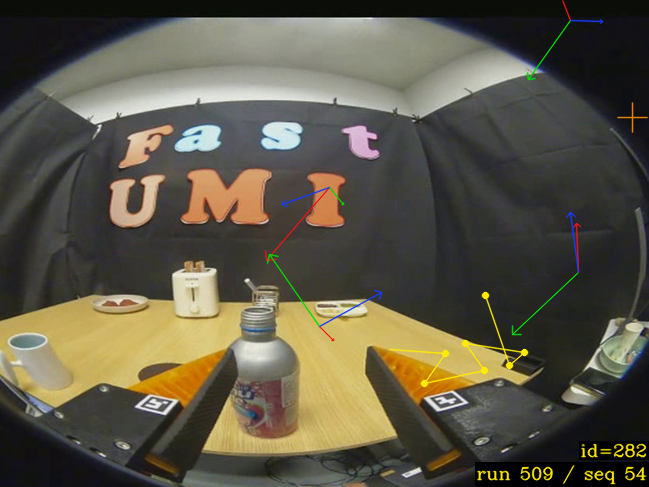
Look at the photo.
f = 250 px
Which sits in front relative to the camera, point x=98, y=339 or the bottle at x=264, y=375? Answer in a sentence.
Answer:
In the comparison between point x=98, y=339 and the bottle at x=264, y=375, the closer to the camera is the bottle at x=264, y=375.
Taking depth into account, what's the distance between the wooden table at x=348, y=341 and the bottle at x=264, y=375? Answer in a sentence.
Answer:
The estimated distance from the bottle at x=264, y=375 to the wooden table at x=348, y=341 is 19.5 inches.
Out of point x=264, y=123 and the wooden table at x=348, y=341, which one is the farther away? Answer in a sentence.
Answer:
For point x=264, y=123 versus the wooden table at x=348, y=341, the deeper object is point x=264, y=123.
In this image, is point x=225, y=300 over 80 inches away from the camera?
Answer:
No
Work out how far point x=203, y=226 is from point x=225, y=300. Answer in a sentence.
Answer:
A straight line from point x=203, y=226 to point x=225, y=300 would be 15.5 inches long.
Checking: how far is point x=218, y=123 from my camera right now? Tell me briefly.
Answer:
Point x=218, y=123 is at a depth of 42.2 inches.
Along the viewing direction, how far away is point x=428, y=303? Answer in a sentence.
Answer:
Seen from the camera, point x=428, y=303 lies at a depth of 50.4 inches.
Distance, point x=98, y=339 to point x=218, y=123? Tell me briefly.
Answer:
The distance of point x=98, y=339 from point x=218, y=123 is about 48.0 inches.
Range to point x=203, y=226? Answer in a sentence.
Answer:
Judging by eye, point x=203, y=226 is 39.9 inches from the camera.
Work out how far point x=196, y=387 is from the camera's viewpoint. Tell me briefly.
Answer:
From the lens, point x=196, y=387 is about 3.4 inches away.
